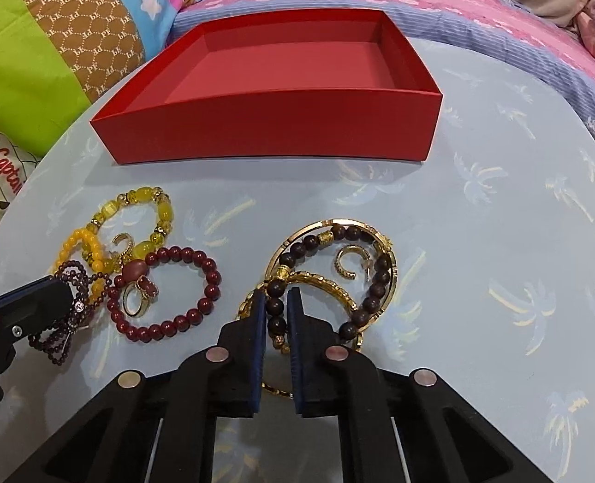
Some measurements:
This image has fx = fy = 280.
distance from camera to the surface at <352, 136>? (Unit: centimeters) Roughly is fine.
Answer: 16 cm
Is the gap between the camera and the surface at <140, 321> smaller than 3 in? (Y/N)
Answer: N
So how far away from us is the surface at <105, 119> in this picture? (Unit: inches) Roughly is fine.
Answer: 6 in
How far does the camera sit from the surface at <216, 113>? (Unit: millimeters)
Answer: 153 mm
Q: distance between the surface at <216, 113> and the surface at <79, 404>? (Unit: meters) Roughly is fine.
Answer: 0.19 m
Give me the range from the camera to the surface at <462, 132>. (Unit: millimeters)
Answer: 185 mm
